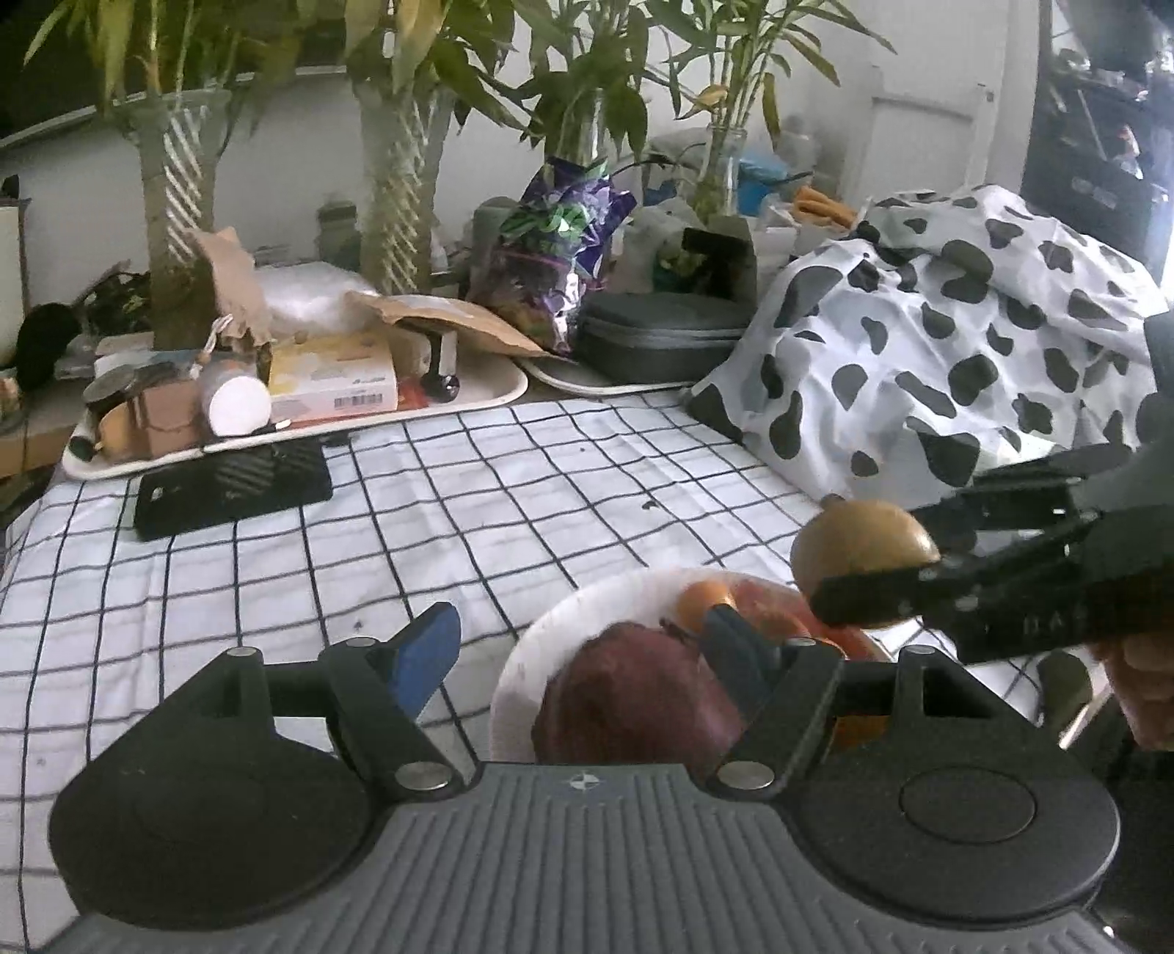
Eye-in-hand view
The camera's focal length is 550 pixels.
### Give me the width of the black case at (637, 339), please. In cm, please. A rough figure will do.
16

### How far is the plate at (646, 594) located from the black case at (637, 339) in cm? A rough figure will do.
29

